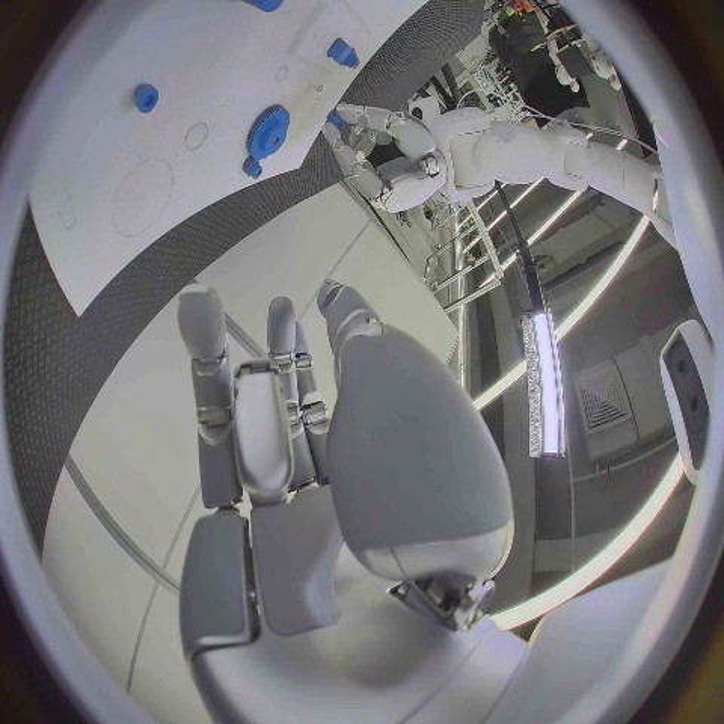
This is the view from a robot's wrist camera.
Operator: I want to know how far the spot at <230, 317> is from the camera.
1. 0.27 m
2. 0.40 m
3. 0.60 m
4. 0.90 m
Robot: 4.
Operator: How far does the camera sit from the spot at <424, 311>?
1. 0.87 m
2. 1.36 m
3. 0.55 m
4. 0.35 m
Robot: 2.
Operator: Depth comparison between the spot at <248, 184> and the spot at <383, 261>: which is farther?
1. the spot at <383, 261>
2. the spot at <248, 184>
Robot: 1.
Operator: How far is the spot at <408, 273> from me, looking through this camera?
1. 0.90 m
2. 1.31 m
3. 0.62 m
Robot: 2.
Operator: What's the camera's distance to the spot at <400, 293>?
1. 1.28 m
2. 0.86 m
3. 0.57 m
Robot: 1.
